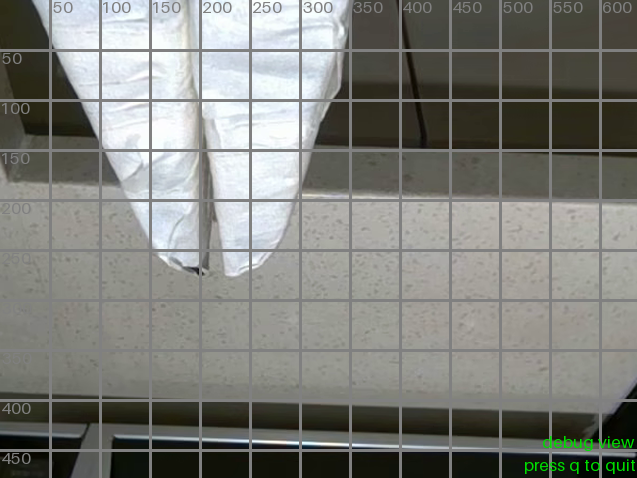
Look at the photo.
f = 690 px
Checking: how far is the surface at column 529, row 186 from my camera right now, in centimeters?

35.5 cm.

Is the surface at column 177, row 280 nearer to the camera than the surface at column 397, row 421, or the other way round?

The surface at column 177, row 280.

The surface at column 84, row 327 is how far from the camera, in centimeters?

41.8 cm.

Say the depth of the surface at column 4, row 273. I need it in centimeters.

38.5 cm.

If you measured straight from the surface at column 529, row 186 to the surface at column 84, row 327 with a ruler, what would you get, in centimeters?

27.1 cm.

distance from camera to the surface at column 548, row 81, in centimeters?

44.8 cm.

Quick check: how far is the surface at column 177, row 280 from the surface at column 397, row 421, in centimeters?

20.4 cm.

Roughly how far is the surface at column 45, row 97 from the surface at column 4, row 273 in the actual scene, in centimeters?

10.3 cm.

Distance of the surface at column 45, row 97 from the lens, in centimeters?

38.4 cm.

